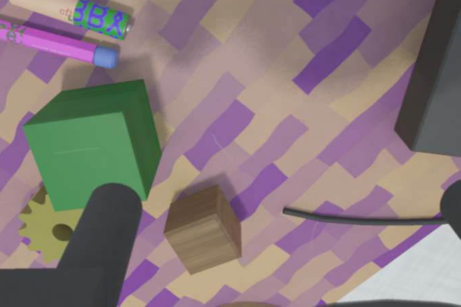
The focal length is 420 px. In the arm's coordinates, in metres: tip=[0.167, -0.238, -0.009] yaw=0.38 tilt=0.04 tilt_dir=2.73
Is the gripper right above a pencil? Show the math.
Pencil: at (43, 41)
Spot straight below the gripper: (268, 99)
Error right in the picture ≈ -0.089 m
Error up in the picture ≈ 0.029 m
Picture right, in the arm's axes = (cos(yaw), sin(yaw)) = (cos(0.38), sin(0.38)) = (0.929, 0.371)
Picture up, in the arm's axes = (-sin(yaw), cos(yaw)) = (-0.371, 0.929)
Move = error right · picture right + error up · picture up = -0.089 · (0.929, 0.371) + 0.029 · (-0.371, 0.929) = (-0.093, -0.006) m
Target = tip + move = (0.167, -0.238) + (-0.093, -0.006) = (0.074, -0.244) m
Length of the move = √((-0.093)² + (-0.006)²) = 0.093 m
Lined up (within 0.02 m)? 0.093 ≥ 0.02, so no
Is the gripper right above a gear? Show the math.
Gear: at (47, 226)
Spot straight below the gripper: (268, 99)
Error right in the picture ≈ -0.102 m
Error up in the picture ≈ -0.057 m
Picture right, in the arm's axes = (cos(yaw), sin(yaw)) = (cos(0.38), sin(0.38)) = (0.929, 0.371)
Picture up, in the arm's axes = (-sin(yaw), cos(yaw)) = (-0.371, 0.929)
Move = error right · picture right + error up · picture up = -0.102 · (0.929, 0.371) + (-0.057) · (-0.371, 0.929) = (-0.074, -0.091) m
Target = tip + move = (0.167, -0.238) + (-0.074, -0.091) = (0.093, -0.329) m
Length of the move = √((-0.074)² + (-0.091)²) = 0.117 m
Lined up (within 0.02 m)? 0.117 ≥ 0.02, so no
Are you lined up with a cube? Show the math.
Cube: at (94, 142)
Spot straight below the gripper: (268, 99)
Error right in the picture ≈ -0.064 m
Error up in the picture ≈ -0.001 m
Picture right, in the arm's axes = (cos(yaw), sin(yaw)) = (cos(0.38), sin(0.38)) = (0.929, 0.371)
Picture up, in the arm's axes = (-sin(yaw), cos(yaw)) = (-0.371, 0.929)
Move = error right · picture right + error up · picture up = -0.064 · (0.929, 0.371) + (-0.001) · (-0.371, 0.929) = (-0.059, -0.025) m
Target = tip + move = (0.167, -0.238) + (-0.059, -0.025) = (0.108, -0.263) m
Length of the move = √((-0.059)² + (-0.025)²) = 0.064 m
Lined up (within 0.02 m)? 0.064 ≥ 0.02, so no
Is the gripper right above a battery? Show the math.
Battery: at (69, 8)
Spot straight below the gripper: (268, 99)
Error right in the picture ≈ -0.075 m
Error up in the picture ≈ 0.041 m
Picture right, in the arm's axes = (cos(yaw), sin(yaw)) = (cos(0.38), sin(0.38)) = (0.929, 0.371)
Picture up, in the arm's axes = (-sin(yaw), cos(yaw)) = (-0.371, 0.929)
Move = error right · picture right + error up · picture up = -0.075 · (0.929, 0.371) + 0.041 · (-0.371, 0.929) = (-0.085, 0.010) m
Target = tip + move = (0.167, -0.238) + (-0.085, 0.010) = (0.082, -0.228) m
Length of the move = √((-0.085)² + 0.010²) = 0.086 m
Lined up (within 0.02 m)? 0.086 ≥ 0.02, so no
